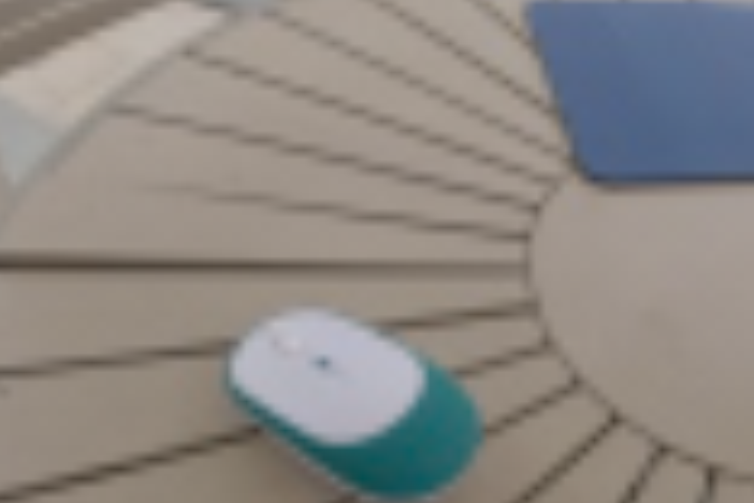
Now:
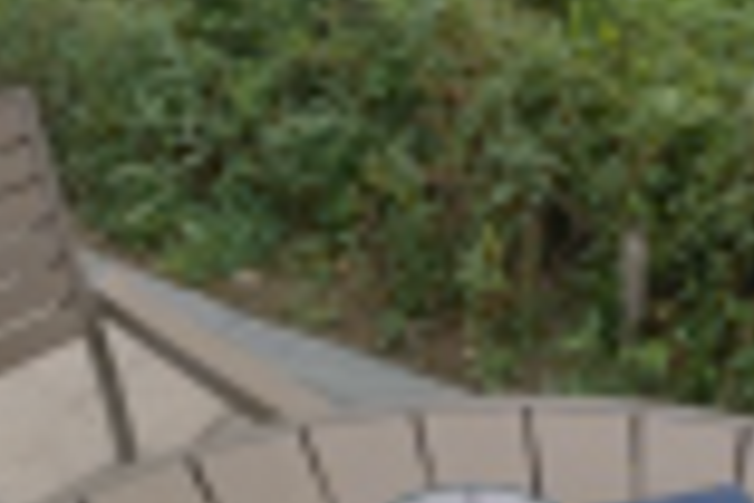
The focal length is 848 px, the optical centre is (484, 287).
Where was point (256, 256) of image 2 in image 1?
out of view
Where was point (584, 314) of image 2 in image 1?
hidden
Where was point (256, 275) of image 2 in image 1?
out of view
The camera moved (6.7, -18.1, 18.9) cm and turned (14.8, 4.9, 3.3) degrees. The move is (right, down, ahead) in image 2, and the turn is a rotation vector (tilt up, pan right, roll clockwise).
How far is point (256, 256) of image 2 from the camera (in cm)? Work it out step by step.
Match in image 1: out of view, so can't triangulate
Depth ≈ 211.8 cm
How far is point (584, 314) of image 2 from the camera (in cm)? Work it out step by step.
Match in image 1: hidden, so can't triangulate
Depth ≈ 173.4 cm
